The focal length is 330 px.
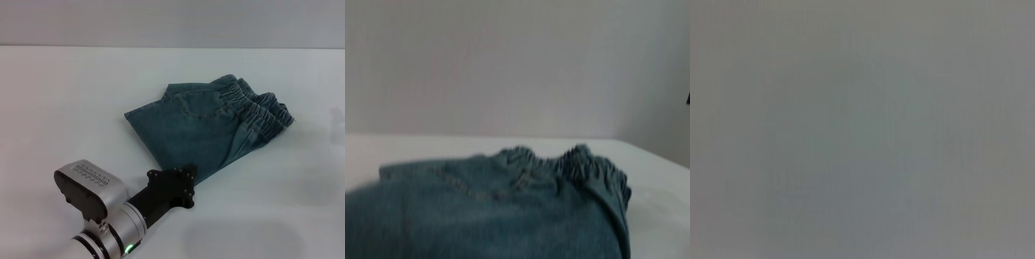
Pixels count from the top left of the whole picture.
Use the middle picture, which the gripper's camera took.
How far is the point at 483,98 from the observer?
52.0 centimetres

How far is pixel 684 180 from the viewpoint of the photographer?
56.6 cm

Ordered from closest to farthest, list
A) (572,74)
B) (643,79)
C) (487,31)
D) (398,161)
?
(398,161) < (487,31) < (572,74) < (643,79)

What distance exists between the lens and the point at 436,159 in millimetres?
401

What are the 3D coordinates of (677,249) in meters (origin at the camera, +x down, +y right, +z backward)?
(0.119, 0.164, -0.332)

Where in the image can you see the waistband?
[582,164]

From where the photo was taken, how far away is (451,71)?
472 millimetres

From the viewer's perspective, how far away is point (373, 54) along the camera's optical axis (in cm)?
40.8

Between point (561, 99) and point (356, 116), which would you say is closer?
point (356, 116)

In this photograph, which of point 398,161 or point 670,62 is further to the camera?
point 670,62

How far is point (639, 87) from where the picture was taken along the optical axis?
2.430 feet

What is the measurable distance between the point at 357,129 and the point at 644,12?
55.7 centimetres

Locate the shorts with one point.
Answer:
(506,216)

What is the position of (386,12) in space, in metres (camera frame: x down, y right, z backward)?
(-0.142, -0.153, -0.398)

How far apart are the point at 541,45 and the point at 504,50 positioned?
7.3 centimetres

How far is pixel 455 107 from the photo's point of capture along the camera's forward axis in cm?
50.0

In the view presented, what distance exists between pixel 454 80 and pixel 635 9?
1.262 feet

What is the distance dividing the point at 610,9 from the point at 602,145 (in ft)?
0.848

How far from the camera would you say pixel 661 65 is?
2.464 feet
